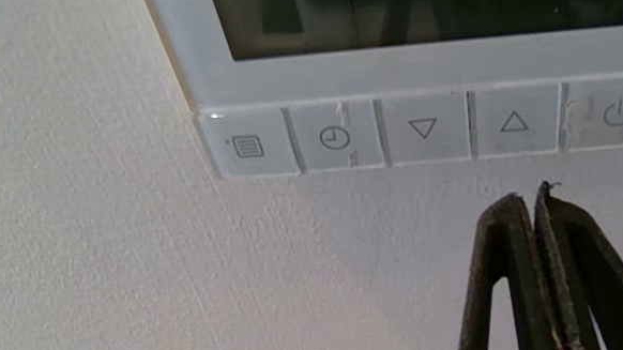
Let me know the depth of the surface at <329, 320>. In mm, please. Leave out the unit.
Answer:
185
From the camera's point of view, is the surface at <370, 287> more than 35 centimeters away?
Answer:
No.
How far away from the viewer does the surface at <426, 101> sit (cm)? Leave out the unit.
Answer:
12.0
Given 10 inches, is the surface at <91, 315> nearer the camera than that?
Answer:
Yes.
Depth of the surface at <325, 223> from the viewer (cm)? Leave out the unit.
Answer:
16.4
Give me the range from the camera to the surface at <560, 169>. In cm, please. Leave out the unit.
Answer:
14.8
